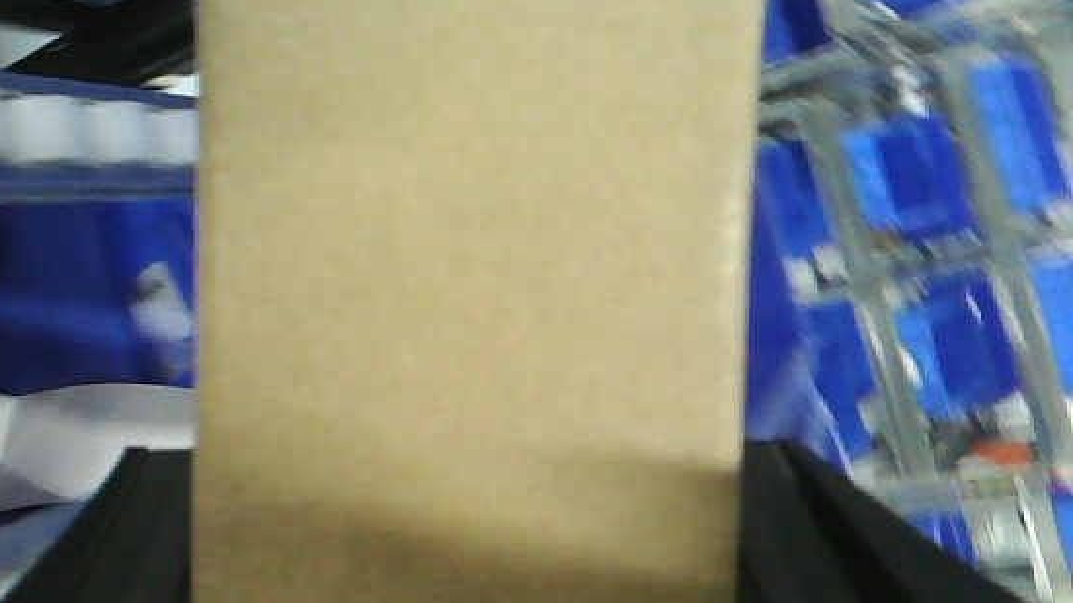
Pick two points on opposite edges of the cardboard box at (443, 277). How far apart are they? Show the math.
Physical span ~ 5.5 cm
Edges: (199, 277), (746, 277)
Span in the image = 746 - 199 = 547 px
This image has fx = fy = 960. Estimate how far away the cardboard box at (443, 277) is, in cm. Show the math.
Distance = focal length * physical span / span in the image = 960 * 5.5 / 547 = 9.7 cm
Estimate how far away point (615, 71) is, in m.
0.10
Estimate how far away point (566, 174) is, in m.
0.10
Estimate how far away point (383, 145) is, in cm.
9.7
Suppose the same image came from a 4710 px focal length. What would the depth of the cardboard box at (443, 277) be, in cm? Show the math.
Distance = focal length * physical span / span in the image = 4710 * 5.5 / 547 = 47.4 cm
